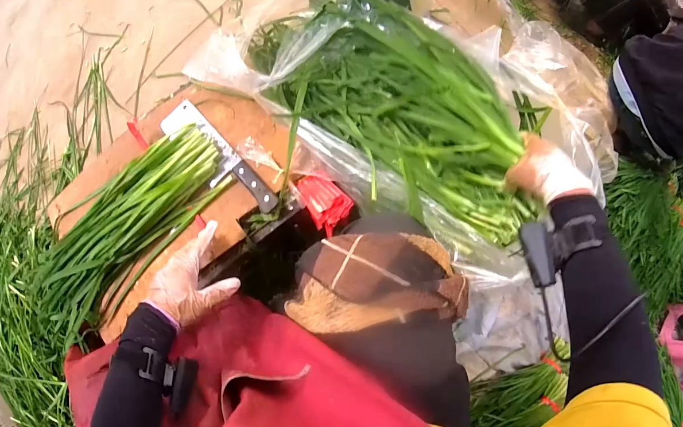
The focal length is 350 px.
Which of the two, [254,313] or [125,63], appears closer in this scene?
[254,313]

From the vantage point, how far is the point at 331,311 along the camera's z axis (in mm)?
413

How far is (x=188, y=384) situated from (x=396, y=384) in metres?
0.258

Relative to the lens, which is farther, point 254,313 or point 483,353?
point 483,353

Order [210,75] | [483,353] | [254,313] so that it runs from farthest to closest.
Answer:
1. [483,353]
2. [254,313]
3. [210,75]

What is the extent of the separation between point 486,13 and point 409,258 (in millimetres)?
1116

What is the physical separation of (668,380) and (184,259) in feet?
4.486

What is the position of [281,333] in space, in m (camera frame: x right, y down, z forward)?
(-0.088, 0.165, 0.473)

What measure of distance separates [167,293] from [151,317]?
0.139ft

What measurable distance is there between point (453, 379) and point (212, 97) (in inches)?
23.55

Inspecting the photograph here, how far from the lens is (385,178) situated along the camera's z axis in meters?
0.510

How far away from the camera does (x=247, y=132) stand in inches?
23.15

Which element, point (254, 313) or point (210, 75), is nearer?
point (210, 75)

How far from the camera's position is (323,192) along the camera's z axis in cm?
57.2

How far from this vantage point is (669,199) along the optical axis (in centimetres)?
89.7

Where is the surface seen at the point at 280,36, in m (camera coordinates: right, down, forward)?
(-0.120, -0.323, 0.583)

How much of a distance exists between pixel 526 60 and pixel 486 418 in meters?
1.043

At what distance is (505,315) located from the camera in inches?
33.55

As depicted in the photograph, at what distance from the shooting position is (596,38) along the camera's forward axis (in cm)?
110.1

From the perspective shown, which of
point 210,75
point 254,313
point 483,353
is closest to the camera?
point 210,75

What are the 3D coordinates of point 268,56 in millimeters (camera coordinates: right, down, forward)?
(-139, -287, 592)

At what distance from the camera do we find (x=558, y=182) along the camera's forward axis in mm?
342

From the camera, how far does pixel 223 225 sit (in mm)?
553
